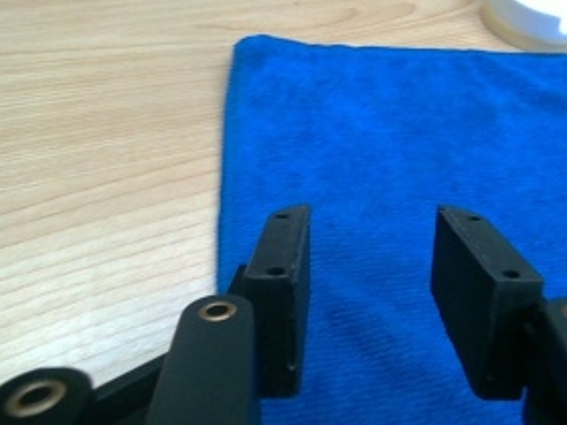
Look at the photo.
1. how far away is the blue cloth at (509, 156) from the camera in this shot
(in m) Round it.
0.20 metres
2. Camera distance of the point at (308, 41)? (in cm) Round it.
25 centimetres
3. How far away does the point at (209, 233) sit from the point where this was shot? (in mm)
176 millimetres
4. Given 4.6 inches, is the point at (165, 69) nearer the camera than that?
no
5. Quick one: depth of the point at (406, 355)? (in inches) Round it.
6 inches
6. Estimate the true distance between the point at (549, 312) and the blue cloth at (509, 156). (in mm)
160 millimetres
